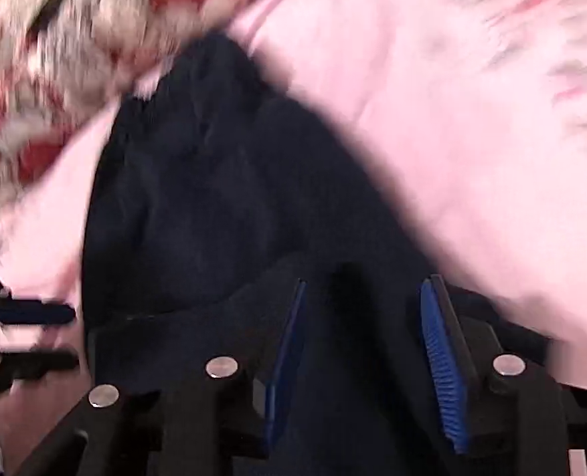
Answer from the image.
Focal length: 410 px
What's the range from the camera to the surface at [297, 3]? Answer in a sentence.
The surface at [297, 3] has a depth from the camera of 35.4cm.
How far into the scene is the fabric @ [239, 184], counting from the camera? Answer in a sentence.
The camera sees the fabric @ [239, 184] at a depth of 23.1cm.
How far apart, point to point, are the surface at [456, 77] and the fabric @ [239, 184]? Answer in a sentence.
The distance separating the surface at [456, 77] and the fabric @ [239, 184] is roughly 15.6cm.
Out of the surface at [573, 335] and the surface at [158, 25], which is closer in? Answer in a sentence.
Comparing the surface at [573, 335] with the surface at [158, 25], the nearer to the camera is the surface at [573, 335].
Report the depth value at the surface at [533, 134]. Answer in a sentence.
The surface at [533, 134] sits 20.2cm from the camera.
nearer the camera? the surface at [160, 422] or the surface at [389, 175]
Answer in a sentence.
Of the surface at [389, 175] and the surface at [160, 422], the one nearer the lens is the surface at [160, 422].
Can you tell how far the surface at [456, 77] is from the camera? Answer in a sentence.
As far as I can tell, the surface at [456, 77] is 24.0cm from the camera.
